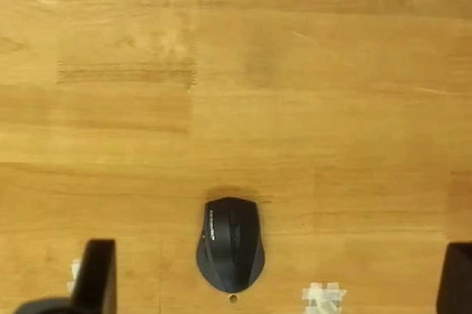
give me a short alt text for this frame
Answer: Black computer mouse on a wooden surface
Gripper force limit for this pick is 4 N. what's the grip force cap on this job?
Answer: The grip force is capped at 4 N.
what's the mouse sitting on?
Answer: A wooden surface
How big is the mouse at pixel (x=232, y=244) along its longest side? [millimeters]
Answer: About 104 mm
Does the mouse at pixel (x=232, y=244) measure wider than 40 mm across?
Answer: Yes
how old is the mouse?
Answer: Can't tell from the photo
